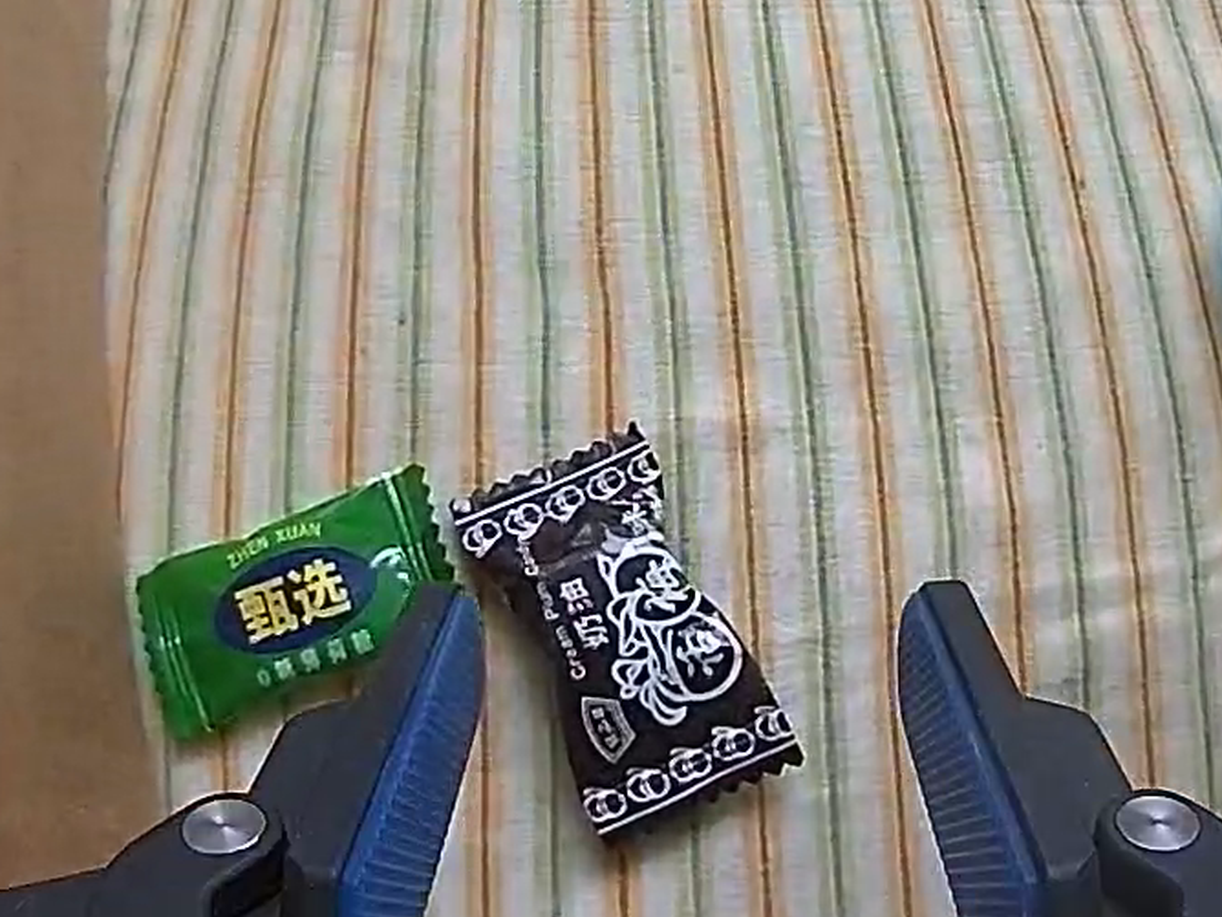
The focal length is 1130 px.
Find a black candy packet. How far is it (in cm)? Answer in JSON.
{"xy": [666, 701], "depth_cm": 13.4}
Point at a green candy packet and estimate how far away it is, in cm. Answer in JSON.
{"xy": [289, 603], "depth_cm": 13.9}
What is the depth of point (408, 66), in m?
0.174
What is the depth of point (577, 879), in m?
0.131
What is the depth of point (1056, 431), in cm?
15.5
